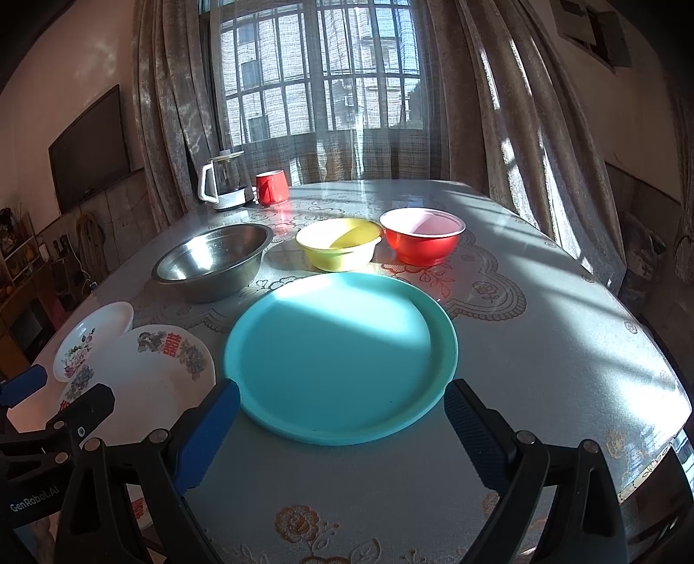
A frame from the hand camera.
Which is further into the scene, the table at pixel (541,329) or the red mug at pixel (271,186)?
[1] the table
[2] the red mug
2
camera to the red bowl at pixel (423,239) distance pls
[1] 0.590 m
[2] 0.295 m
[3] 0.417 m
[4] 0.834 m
2
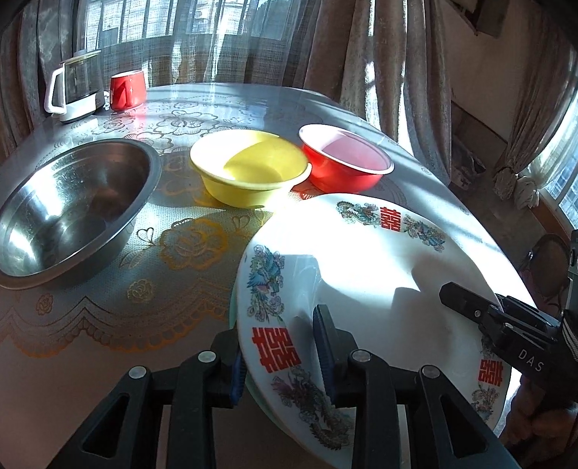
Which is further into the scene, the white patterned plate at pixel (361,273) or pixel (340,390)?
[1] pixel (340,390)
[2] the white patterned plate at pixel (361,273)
2
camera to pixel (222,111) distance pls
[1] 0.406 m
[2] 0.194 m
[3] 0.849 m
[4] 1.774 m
1
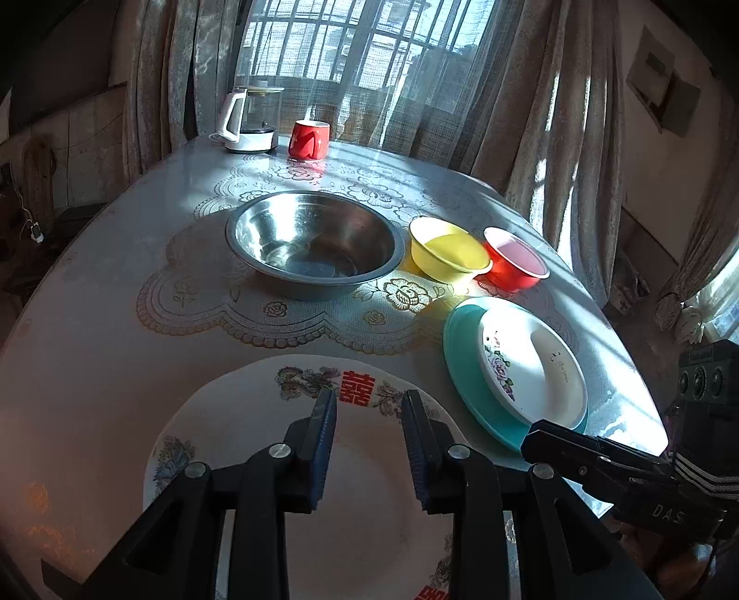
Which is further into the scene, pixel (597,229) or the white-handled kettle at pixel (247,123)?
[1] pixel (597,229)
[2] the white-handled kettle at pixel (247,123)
1
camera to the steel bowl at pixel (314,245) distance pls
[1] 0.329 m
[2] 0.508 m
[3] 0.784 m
1
